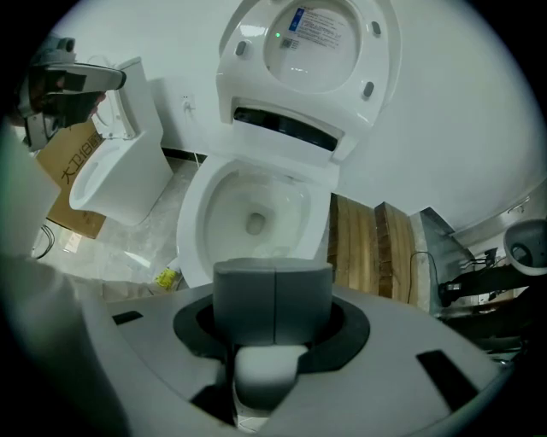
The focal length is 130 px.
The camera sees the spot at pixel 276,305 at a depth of 0.066m.
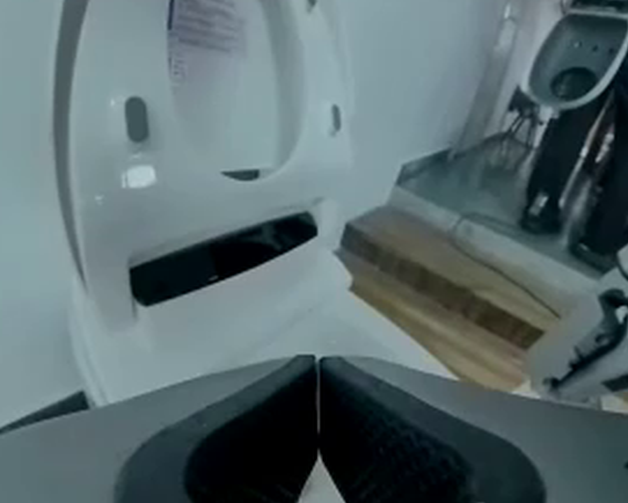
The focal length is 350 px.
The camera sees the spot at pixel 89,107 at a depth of 0.226m.
